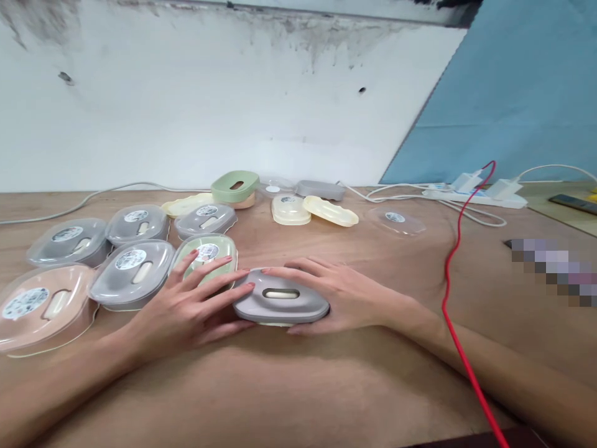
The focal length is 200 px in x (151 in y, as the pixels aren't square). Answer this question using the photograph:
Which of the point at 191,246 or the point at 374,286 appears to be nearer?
the point at 374,286

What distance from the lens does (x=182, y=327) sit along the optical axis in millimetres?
194

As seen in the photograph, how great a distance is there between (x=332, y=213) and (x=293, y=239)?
0.122m

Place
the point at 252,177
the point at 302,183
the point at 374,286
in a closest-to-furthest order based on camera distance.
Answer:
the point at 374,286 → the point at 252,177 → the point at 302,183

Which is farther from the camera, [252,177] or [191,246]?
[252,177]

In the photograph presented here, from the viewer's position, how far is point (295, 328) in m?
0.245

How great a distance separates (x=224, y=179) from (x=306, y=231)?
10.24 inches

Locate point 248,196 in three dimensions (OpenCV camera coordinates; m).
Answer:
(-0.117, -0.085, 0.453)

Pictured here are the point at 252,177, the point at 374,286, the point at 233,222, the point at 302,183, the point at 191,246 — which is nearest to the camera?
the point at 374,286

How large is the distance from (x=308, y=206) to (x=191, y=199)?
1.012ft

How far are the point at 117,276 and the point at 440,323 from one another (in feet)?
1.428

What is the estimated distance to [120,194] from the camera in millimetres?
492

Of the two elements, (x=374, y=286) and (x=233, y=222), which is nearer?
(x=374, y=286)

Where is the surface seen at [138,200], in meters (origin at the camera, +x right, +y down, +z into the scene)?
(-0.423, -0.084, 0.476)

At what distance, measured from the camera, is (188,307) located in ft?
0.660

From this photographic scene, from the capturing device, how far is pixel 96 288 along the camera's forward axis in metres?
0.244

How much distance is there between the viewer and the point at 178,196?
1.634 ft

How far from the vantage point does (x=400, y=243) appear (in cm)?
43.1

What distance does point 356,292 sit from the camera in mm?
245

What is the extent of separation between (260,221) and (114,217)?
0.292 m

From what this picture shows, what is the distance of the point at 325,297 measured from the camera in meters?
0.249

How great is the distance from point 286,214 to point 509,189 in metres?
0.603

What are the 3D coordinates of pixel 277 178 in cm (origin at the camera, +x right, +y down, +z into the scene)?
(-5.9, -17.1, 55.2)
